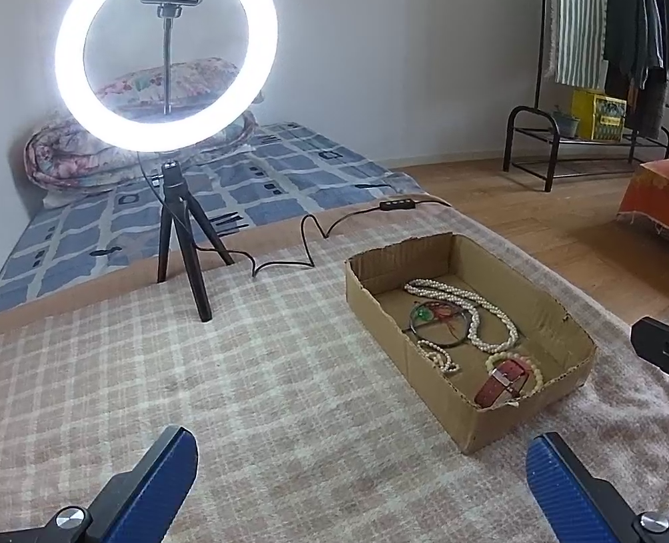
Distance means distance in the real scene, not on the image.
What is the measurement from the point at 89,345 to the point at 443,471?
45.2 centimetres

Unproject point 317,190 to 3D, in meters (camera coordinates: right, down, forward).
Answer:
(-0.038, -0.183, 0.914)

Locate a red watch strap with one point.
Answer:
[502,380]

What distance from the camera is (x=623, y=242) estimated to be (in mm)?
1350

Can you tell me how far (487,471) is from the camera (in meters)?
0.30

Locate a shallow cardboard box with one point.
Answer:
(397, 324)

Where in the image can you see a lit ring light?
[69, 51]

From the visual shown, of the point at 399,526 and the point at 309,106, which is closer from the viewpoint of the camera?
the point at 399,526

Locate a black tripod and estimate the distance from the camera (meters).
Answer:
(183, 244), 0.501 meters

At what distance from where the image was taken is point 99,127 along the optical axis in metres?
0.39

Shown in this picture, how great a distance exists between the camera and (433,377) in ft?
1.08

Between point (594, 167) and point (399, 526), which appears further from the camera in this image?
point (594, 167)

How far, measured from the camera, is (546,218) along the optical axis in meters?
1.52

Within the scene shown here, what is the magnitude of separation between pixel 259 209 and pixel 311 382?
513 millimetres

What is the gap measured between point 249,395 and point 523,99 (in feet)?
7.87

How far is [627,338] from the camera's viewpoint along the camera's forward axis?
0.41 metres

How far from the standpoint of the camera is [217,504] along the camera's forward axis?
0.29 meters

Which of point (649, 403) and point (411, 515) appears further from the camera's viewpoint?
point (649, 403)

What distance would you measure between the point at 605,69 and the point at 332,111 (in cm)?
164.5

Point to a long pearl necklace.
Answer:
(480, 313)

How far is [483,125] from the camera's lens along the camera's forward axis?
6.930ft

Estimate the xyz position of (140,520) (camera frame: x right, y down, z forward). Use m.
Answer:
(-0.044, 0.053, 0.070)
